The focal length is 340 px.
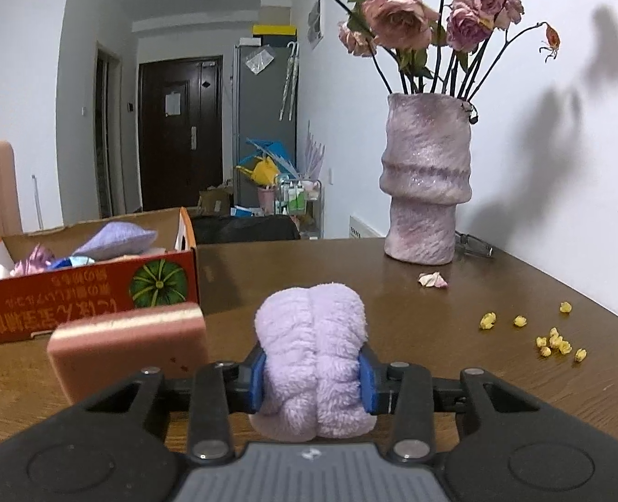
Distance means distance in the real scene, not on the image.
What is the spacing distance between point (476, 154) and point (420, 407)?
2.229 feet

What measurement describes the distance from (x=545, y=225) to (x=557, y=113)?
184mm

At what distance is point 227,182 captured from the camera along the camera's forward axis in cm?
459.6

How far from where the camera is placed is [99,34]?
2.47 metres

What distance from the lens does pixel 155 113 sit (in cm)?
405.1

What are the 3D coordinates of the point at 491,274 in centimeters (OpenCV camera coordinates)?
(25.9, 3.1, 44.0)

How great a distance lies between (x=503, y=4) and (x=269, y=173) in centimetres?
230.3

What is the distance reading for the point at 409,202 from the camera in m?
0.46

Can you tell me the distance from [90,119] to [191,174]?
1.88 meters

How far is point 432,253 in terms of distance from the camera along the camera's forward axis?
465 mm

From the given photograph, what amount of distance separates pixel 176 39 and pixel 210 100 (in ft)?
3.42

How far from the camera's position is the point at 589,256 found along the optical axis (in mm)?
368

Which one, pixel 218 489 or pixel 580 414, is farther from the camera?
pixel 580 414

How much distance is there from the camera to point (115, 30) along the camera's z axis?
9.340 ft

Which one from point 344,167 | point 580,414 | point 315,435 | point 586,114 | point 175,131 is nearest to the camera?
point 315,435

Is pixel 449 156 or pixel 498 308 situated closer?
pixel 498 308

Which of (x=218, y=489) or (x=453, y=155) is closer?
(x=218, y=489)

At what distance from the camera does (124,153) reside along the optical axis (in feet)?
12.05

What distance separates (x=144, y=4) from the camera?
2.89m

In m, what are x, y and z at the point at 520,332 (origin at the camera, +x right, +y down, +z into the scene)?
(0.215, 0.080, 0.294)

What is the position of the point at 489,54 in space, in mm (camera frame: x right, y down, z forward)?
(347, -387, 518)

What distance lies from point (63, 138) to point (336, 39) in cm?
223.2

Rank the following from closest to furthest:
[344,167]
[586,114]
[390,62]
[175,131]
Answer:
[586,114], [390,62], [344,167], [175,131]
